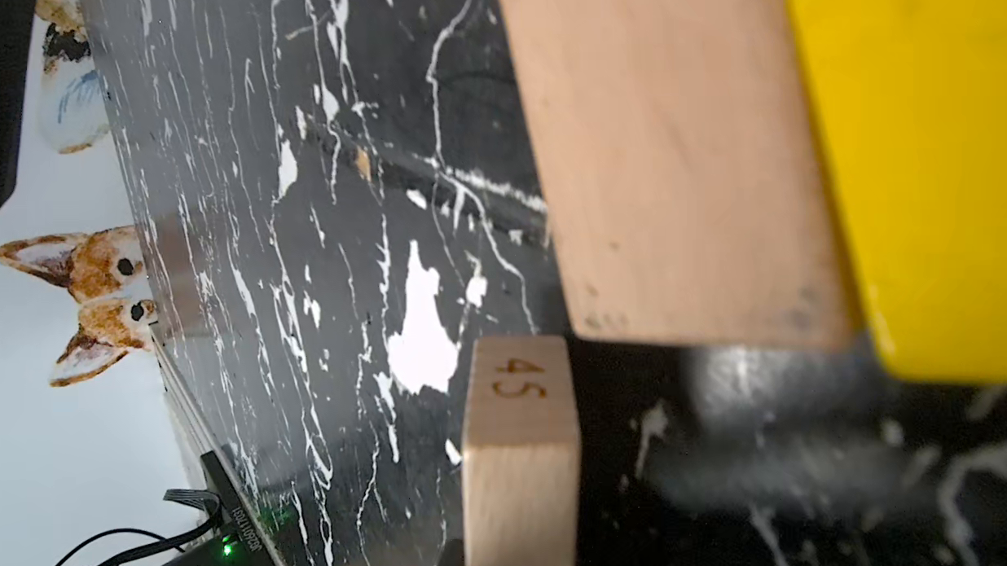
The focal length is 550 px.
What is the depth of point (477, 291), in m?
0.101
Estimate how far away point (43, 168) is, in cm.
49.7
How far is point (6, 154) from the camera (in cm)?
14.5
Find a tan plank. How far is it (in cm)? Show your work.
Position in the image: (524, 431)
Endpoints: (463, 533), (574, 536)
Size in pixels = sqrt((574 - 463)**2 + (536 - 533)**2) = 111 px
True size ~ 1.3 cm
Depth = focal length * true size / size in pixels = 550 * 1.3 / 111 = 6.4 cm
